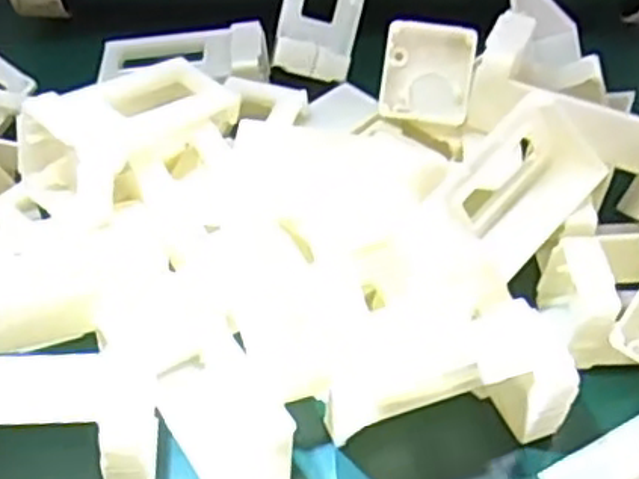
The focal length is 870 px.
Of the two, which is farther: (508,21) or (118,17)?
(118,17)

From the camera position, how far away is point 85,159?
410 millimetres

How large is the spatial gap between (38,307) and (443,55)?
26.4 cm

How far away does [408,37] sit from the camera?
1.640 feet

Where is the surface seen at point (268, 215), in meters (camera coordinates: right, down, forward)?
(-0.027, -0.012, 0.451)

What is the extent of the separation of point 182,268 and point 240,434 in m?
0.090

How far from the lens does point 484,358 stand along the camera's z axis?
40.7cm

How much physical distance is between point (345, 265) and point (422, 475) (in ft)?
0.405

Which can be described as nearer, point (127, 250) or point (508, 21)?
point (127, 250)

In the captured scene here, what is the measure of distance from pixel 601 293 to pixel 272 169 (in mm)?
178

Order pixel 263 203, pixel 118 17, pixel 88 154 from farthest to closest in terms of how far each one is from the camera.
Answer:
pixel 118 17, pixel 263 203, pixel 88 154

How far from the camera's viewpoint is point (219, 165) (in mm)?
457

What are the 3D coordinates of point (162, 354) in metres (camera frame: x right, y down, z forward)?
(-0.077, 0.056, 0.419)

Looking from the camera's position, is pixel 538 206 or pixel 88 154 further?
pixel 538 206

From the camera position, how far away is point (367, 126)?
509 millimetres

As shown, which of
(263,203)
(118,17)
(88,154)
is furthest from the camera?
(118,17)

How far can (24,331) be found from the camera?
0.412m

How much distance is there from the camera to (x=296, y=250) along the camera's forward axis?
44.5 centimetres

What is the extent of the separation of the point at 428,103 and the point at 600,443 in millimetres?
211

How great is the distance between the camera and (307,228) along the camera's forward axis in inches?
17.64

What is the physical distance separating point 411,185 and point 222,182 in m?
0.098

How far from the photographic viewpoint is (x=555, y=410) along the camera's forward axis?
402 millimetres

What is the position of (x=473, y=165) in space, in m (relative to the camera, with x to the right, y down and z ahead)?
(0.079, -0.037, 0.446)
